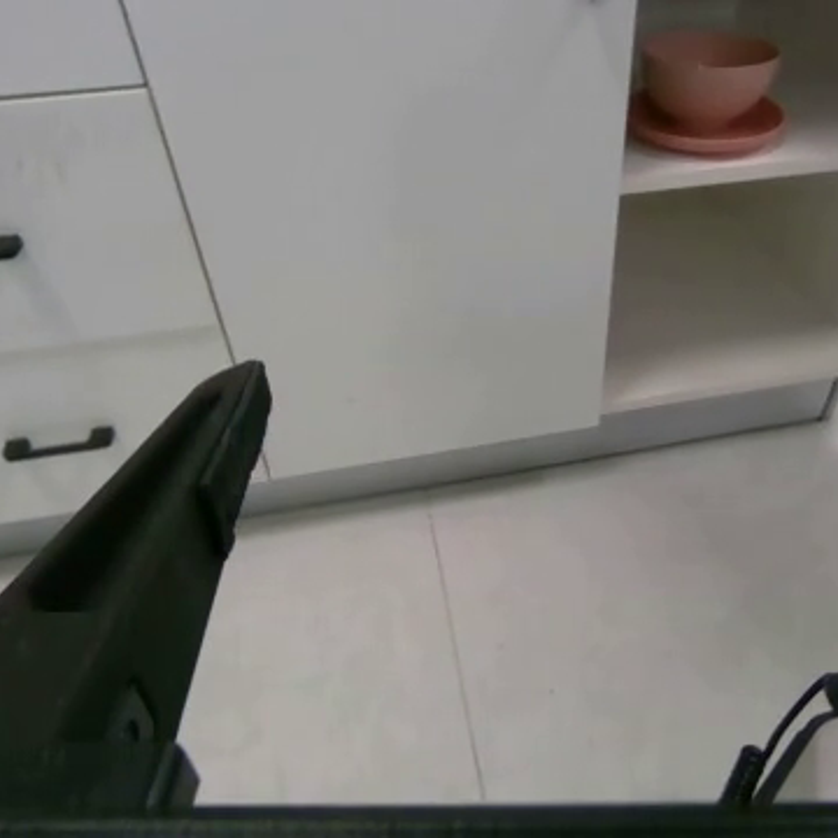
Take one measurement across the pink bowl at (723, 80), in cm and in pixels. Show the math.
True size ~ 12.8 cm
Endpoints: (645, 80), (773, 80)
Size in the image = 773 - 645 = 128 px
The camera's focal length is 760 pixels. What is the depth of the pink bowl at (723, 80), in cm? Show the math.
Depth = focal length * true size / size in the image = 760 * 12.8 / 128 = 76.0 cm
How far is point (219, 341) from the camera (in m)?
0.71
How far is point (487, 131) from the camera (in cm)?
64.9
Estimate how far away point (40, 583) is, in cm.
8.0
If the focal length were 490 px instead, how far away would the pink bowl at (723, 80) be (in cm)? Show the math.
Depth = focal length * true size / size in the image = 490 * 12.8 / 128 = 49.0 cm
